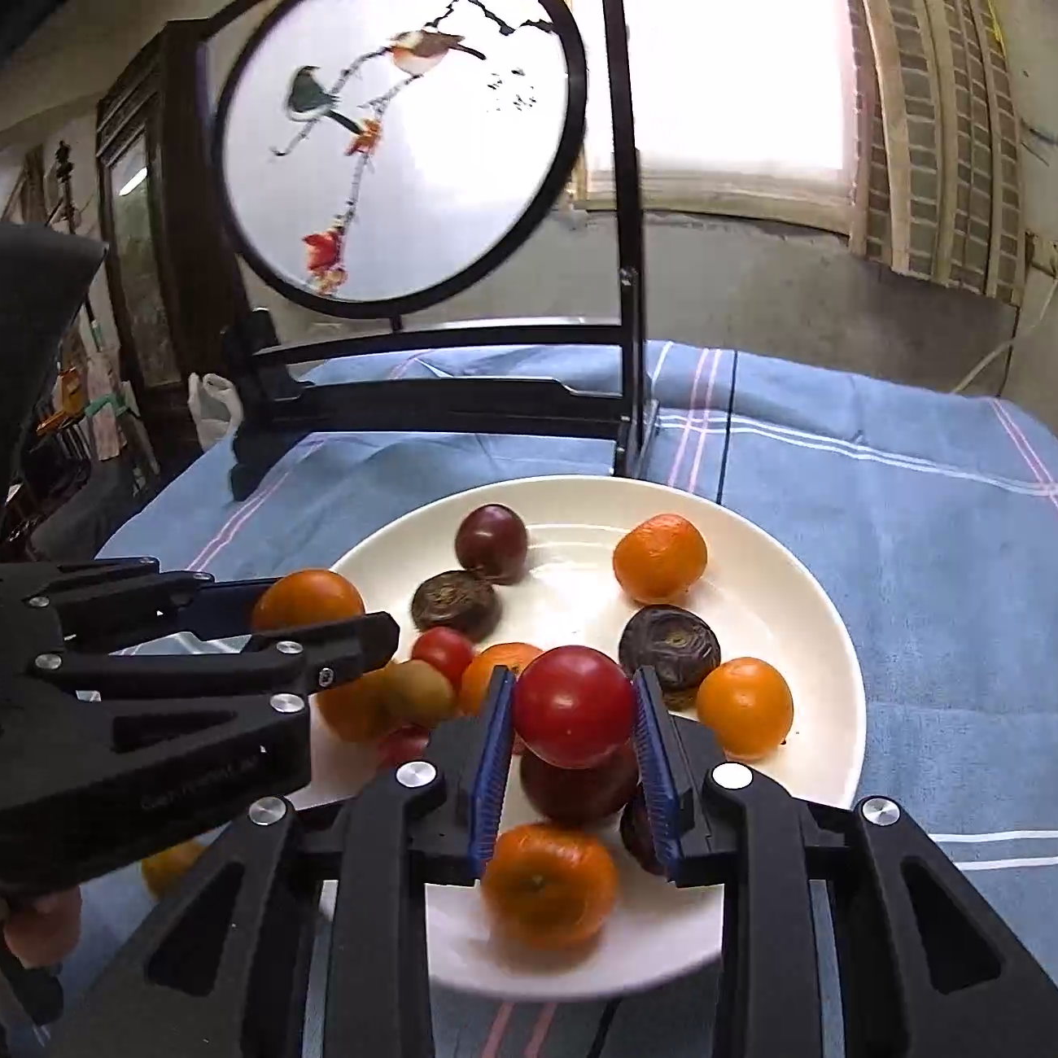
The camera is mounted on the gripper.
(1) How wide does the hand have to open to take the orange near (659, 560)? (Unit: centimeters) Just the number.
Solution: 4.4
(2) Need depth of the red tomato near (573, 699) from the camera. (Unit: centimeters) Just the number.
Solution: 10.5
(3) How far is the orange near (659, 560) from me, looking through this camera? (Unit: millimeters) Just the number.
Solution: 225
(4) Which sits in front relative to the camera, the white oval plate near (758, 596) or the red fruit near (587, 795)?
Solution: red fruit
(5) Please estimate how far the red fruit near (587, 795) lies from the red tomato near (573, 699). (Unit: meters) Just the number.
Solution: 0.062
